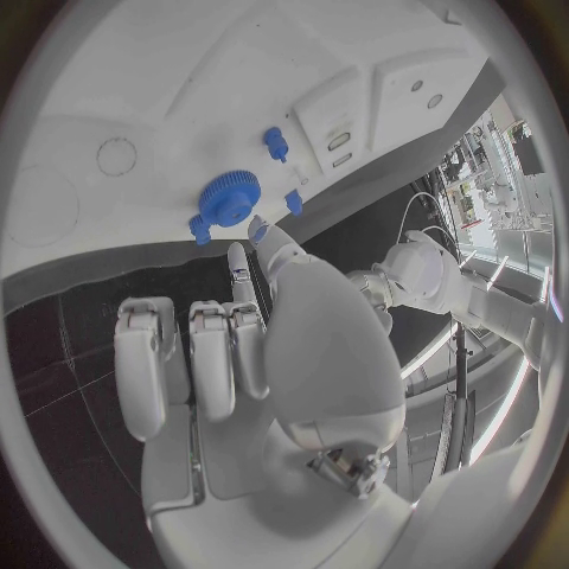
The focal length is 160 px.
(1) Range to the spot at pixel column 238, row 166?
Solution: 11.8 cm, roughly.
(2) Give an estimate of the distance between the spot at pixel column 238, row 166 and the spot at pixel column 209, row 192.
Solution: approx 3.0 cm
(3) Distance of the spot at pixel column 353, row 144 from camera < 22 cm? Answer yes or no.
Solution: Yes.
